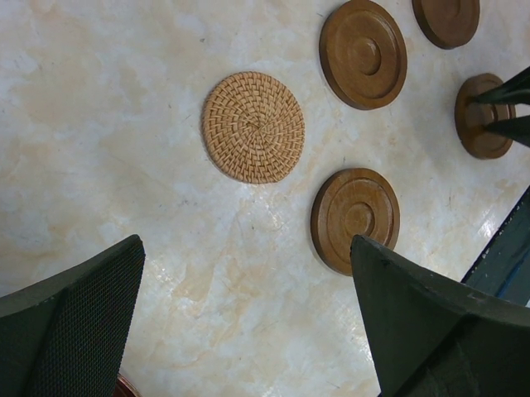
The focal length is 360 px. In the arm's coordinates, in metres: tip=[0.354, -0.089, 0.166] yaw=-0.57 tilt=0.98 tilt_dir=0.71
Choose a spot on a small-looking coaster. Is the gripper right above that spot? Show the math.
Small-looking coaster: at (252, 116)
Where the gripper would land: (172, 230)
Error right in the image ≈ 0.066 m
Error up in the image ≈ 0.098 m
Image right, in the arm's axes = (cos(yaw), sin(yaw)) = (cos(-0.57), sin(-0.57)) = (0.842, -0.540)
Image up, in the arm's axes = (-sin(yaw), cos(yaw)) = (0.540, 0.842)
Move = error right × image right + error up × image up = 0.066 × (0.842, -0.540) + 0.098 × (0.540, 0.842) = (0.108, 0.047) m
Target = tip + move = (0.354, -0.089) + (0.108, 0.047) = (0.462, -0.042) m
Distance to move = √(0.108² + 0.047²) = 0.118 m
Lined up (within 0.02 m)? 0.118 ≥ 0.02, so no
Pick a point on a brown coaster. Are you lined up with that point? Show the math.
Brown coaster: at (356, 208)
Where the gripper would land: (172, 230)
Error right in the image ≈ 0.185 m
Error up in the image ≈ 0.020 m
Image right, in the arm's axes = (cos(yaw), sin(yaw)) = (cos(-0.57), sin(-0.57)) = (0.842, -0.540)
Image up, in the arm's axes = (-sin(yaw), cos(yaw)) = (0.540, 0.842)
Move = error right × image right + error up × image up = 0.185 × (0.842, -0.540) + 0.020 × (0.540, 0.842) = (0.167, -0.083) m
Target = tip + move = (0.354, -0.089) + (0.167, -0.083) = (0.521, -0.172) m
Distance to move = √(0.167² + (-0.083)²) = 0.186 m
Lined up (within 0.02 m)? 0.186 ≥ 0.02, so no
